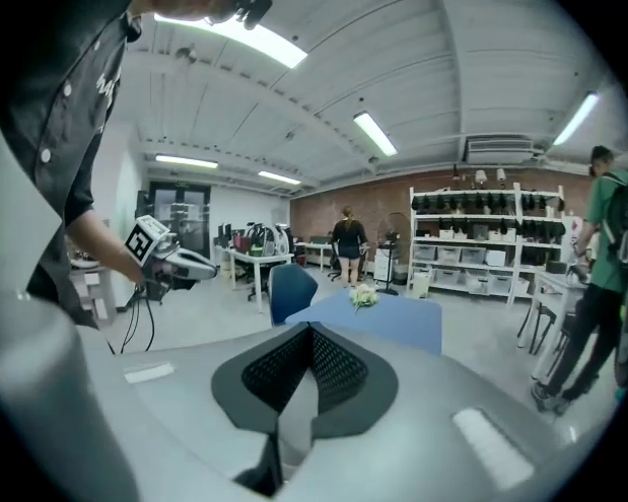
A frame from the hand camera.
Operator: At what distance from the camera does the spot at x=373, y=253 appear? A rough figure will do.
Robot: 3.7 m
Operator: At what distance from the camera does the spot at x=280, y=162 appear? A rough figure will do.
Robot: 3.4 m
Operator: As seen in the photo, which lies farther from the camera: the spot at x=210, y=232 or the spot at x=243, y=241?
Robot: the spot at x=210, y=232
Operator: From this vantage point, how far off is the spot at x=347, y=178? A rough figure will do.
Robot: 4.0 m
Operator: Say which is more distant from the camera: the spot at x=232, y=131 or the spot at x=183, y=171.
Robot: the spot at x=183, y=171
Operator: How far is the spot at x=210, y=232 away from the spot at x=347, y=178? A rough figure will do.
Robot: 4.4 m
